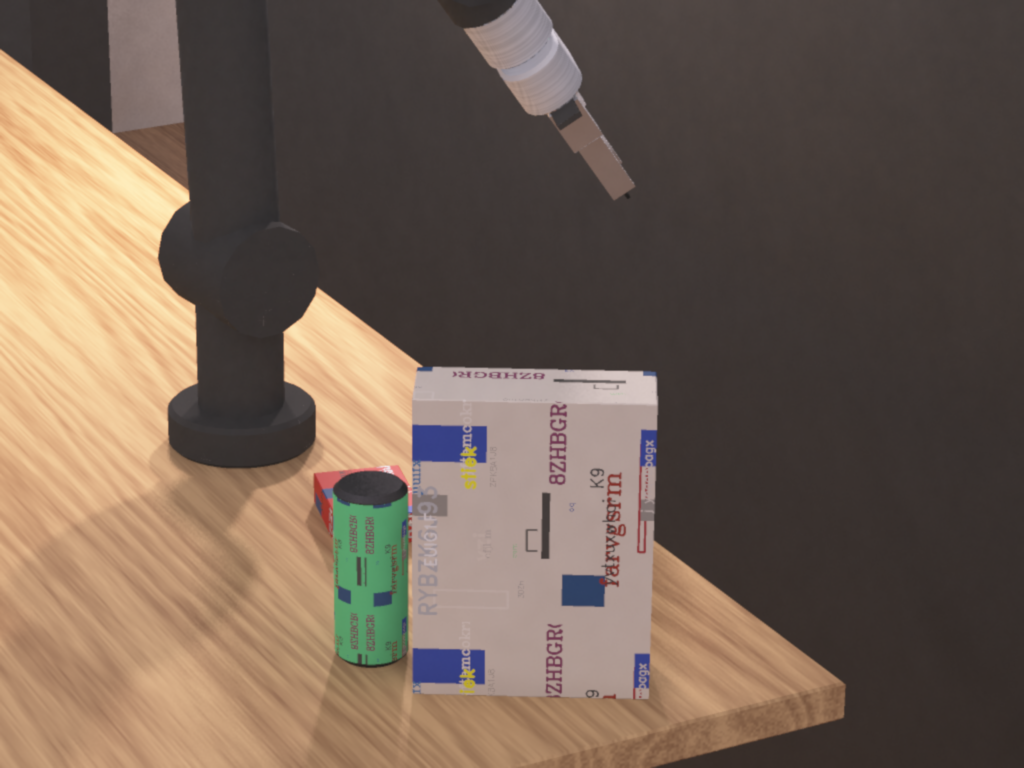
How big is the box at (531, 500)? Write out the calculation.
Actual span ≈ 23.2 cm
Opposite edges: (527, 696), (535, 369)
Apparent span = √((535 - 527)² + (696 - 369)²) = 327 px
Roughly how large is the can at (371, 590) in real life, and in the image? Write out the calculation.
Actual span ≈ 14.1 cm
Opposite edges: (371, 470), (371, 667)
Apparent span = 667 - 470 = 197 px
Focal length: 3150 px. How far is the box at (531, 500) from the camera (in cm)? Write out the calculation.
Distance = focal length · actual span / apparent span = 3150 · 23.2 / 327 = 223.5 cm
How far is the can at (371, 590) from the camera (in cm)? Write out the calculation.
Distance = focal length · actual span / apparent span = 3150 · 14.1 / 197 = 225.5 cm
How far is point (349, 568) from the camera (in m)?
2.214
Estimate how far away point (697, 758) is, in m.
3.184
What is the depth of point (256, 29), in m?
2.458
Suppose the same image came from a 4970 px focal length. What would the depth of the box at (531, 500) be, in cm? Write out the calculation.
Distance = focal length · actual span / apparent span = 4970 · 23.2 / 327 = 352.6 cm
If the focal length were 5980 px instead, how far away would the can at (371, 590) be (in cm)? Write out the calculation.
Distance = focal length · actual span / apparent span = 5980 · 14.1 / 197 = 428.0 cm
